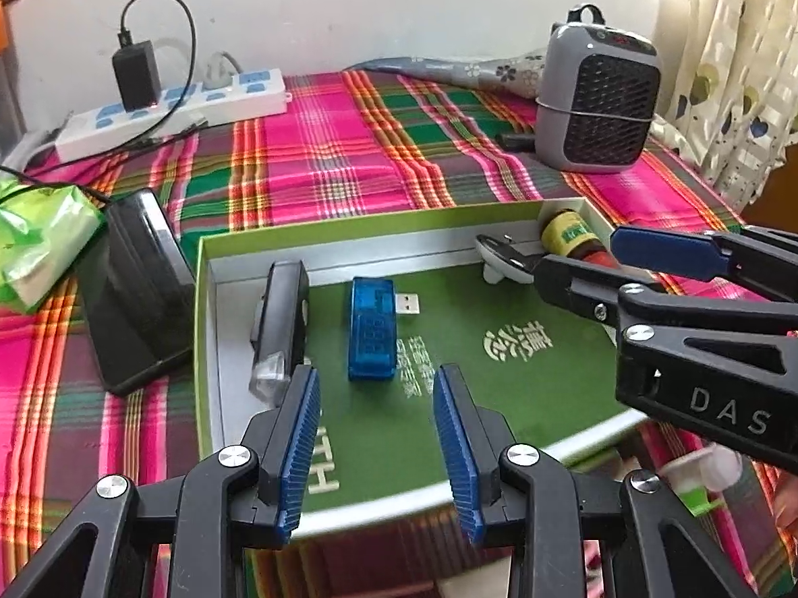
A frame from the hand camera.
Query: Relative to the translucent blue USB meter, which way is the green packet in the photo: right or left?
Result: left
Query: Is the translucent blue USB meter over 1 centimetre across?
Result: yes
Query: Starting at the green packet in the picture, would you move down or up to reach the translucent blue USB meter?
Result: down
